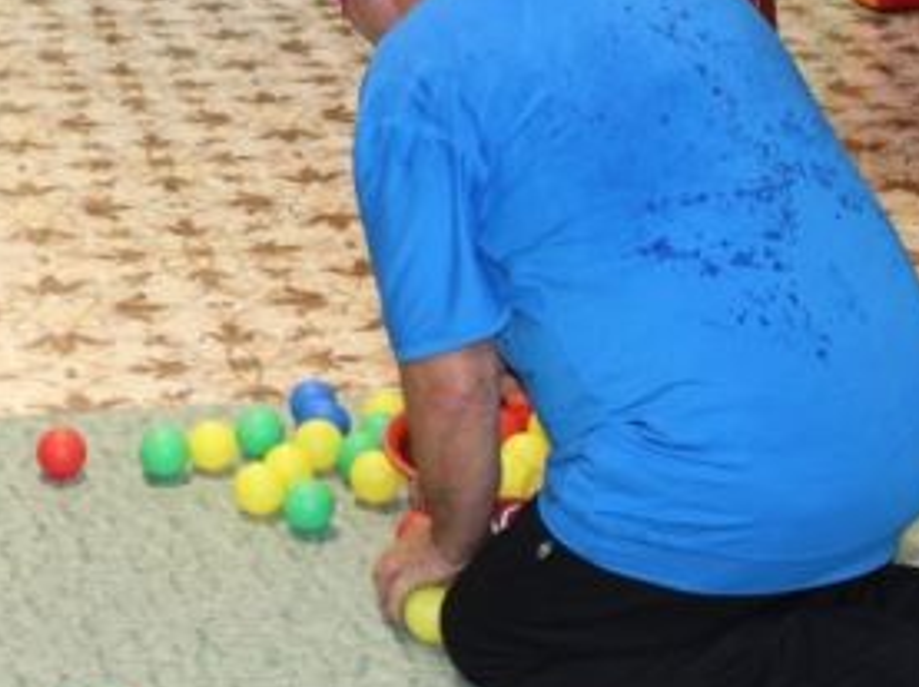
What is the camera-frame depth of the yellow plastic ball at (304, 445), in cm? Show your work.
Edge pixels: (266, 456), (340, 456)
Real size across the line of sight ≈ 10.6 cm
Size in pixels = 340 − 266 = 74 px
Focal length ≈ 2510 px
Distance = focal length × real size / size in pixels = 2510 × 10.6 / 74 = 359.5 cm
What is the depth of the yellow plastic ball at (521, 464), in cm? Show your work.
Edge pixels: (530, 417), (529, 498)
Real size across the line of sight ≈ 11.4 cm
Size in pixels = √((530 − 529)² + (498 − 417)²) = 81 px
Distance = focal length × real size / size in pixels = 2510 × 11.4 / 81 = 353.3 cm
